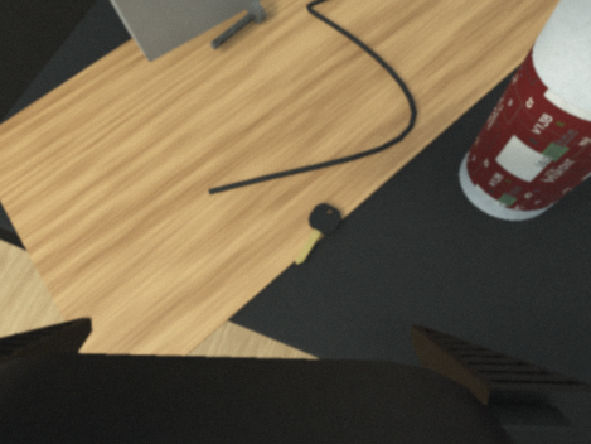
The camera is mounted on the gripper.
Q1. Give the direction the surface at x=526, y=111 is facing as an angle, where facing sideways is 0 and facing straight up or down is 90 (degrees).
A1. 0

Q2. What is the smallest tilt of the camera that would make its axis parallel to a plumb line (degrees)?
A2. 23

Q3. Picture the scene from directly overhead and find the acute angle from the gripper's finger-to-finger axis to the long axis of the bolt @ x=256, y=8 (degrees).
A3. 45

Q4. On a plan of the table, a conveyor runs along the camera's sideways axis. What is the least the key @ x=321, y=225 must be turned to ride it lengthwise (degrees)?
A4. 58

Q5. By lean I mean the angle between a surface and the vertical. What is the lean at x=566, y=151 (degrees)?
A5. 0

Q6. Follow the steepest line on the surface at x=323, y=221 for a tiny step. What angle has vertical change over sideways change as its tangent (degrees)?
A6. 0

